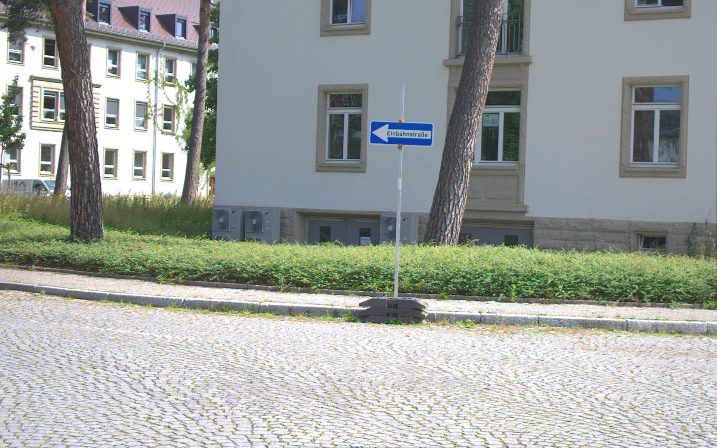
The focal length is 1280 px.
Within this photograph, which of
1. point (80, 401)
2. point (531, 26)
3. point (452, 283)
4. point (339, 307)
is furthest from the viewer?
point (531, 26)

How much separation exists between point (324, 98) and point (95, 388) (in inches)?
962

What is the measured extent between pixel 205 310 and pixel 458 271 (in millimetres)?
3723

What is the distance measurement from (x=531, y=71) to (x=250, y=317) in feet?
54.2

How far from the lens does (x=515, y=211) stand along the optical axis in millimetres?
30589

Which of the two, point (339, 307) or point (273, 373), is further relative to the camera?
point (339, 307)

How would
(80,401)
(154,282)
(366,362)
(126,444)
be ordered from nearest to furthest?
(126,444) < (80,401) < (366,362) < (154,282)

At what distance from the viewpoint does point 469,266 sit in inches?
716

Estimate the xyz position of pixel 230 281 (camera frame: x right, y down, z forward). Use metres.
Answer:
(-1.83, 0.90, 18.67)

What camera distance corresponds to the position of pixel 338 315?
16309mm

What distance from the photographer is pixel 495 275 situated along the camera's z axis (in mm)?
17956

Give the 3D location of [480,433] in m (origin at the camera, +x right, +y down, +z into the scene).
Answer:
(0.80, 1.36, 8.19)

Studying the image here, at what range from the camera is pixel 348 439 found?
7951 mm

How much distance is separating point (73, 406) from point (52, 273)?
37.9 ft

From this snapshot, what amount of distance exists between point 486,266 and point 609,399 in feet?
27.0

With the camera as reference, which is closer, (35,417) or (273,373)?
(35,417)

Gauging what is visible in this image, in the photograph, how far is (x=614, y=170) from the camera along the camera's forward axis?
95.9 feet

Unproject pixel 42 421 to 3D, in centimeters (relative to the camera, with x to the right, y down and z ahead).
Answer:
(-205, 131, 837)

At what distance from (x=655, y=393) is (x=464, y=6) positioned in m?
22.1

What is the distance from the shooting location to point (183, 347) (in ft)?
39.3

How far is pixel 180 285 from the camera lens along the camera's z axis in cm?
1874

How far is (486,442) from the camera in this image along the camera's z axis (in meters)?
7.96

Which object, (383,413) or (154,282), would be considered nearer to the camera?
(383,413)
